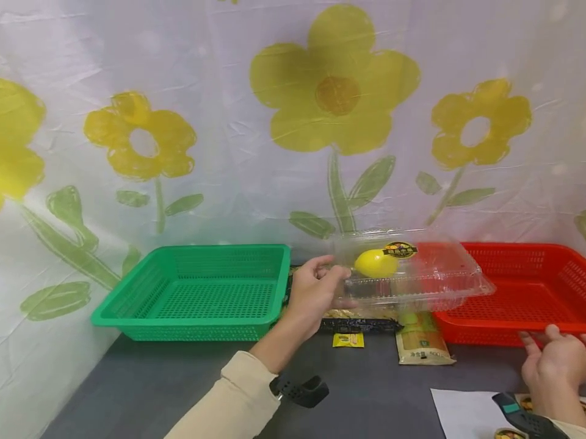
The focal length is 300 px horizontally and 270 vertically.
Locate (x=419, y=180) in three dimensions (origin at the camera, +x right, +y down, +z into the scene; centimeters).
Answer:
(26.7, -9.1, 60.9)

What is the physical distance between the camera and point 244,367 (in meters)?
0.333

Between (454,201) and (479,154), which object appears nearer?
(479,154)

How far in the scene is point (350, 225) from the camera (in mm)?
686

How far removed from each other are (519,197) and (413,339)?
405 millimetres

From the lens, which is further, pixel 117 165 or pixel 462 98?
pixel 117 165

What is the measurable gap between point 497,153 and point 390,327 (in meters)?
0.438

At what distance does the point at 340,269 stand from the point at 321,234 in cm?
29.4

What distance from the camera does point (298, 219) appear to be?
68.2 centimetres

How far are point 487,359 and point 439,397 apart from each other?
0.405ft

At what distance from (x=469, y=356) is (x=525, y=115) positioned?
49.8 cm

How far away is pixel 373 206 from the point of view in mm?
649

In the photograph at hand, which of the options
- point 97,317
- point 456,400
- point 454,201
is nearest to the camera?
point 456,400

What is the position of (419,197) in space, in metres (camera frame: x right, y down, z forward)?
(0.276, -0.053, 0.632)

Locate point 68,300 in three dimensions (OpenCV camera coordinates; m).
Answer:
(-0.386, 0.156, 0.534)

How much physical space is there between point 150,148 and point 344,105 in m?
0.365

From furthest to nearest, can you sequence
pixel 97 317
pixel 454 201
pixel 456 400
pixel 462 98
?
pixel 454 201
pixel 97 317
pixel 462 98
pixel 456 400

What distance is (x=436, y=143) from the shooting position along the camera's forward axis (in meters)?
0.561

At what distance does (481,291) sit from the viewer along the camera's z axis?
41.0 cm

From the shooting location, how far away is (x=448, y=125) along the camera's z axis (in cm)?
54.0

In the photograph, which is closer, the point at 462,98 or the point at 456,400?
the point at 456,400

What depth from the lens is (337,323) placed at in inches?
23.16

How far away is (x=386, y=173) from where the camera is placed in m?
0.599
